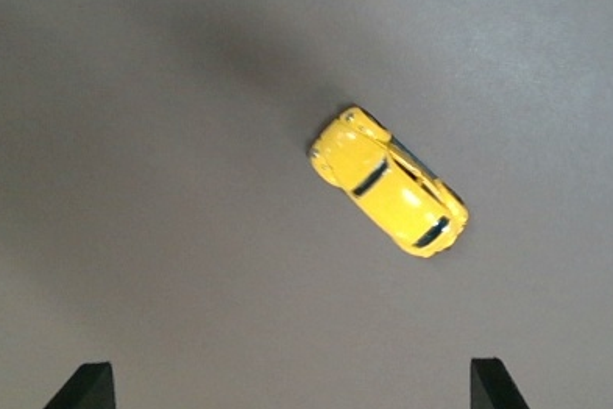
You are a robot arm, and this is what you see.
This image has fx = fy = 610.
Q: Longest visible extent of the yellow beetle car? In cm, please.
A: 10.5
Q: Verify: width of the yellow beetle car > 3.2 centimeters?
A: yep
